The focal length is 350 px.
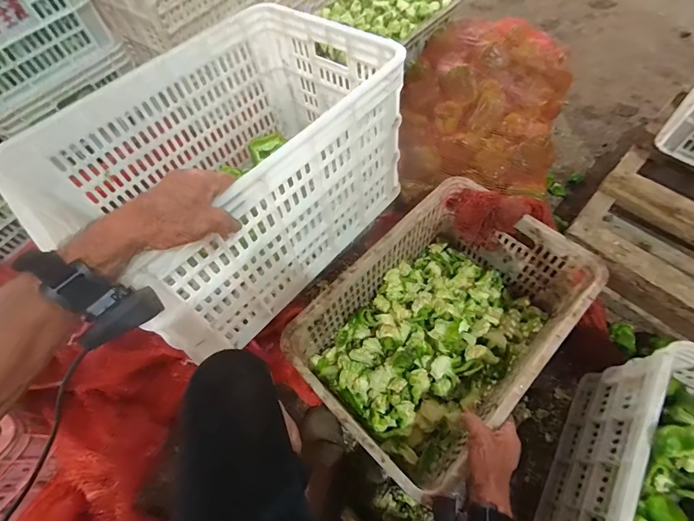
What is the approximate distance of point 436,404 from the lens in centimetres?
67.3

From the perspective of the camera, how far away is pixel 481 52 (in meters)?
0.956

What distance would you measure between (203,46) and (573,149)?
3.538 ft

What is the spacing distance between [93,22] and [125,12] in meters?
0.066

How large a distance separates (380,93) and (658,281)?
0.703 m

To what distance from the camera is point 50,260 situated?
0.298 meters

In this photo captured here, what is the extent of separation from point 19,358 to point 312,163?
366 mm

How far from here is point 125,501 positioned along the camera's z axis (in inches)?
26.67

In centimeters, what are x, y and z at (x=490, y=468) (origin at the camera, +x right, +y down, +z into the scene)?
(18.3, 26.6, 45.6)

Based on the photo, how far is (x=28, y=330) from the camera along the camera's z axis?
29.0cm

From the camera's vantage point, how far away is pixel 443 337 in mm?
702

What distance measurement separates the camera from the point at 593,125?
3.747 ft

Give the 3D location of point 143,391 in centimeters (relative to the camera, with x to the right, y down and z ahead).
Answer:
(-40.9, 26.3, 71.5)

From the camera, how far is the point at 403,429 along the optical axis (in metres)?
0.650

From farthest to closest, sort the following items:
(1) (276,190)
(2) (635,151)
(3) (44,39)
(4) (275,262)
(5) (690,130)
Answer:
(2) (635,151)
(5) (690,130)
(3) (44,39)
(4) (275,262)
(1) (276,190)

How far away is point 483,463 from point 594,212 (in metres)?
0.733

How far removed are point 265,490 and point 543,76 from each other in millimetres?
1151

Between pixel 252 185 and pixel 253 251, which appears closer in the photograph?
pixel 252 185

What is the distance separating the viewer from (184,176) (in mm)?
372

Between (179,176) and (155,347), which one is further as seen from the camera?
(155,347)

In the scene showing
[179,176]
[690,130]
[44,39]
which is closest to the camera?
[179,176]

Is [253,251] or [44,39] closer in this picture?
[253,251]

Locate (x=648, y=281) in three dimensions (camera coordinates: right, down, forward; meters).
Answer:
(0.631, 0.045, 0.741)
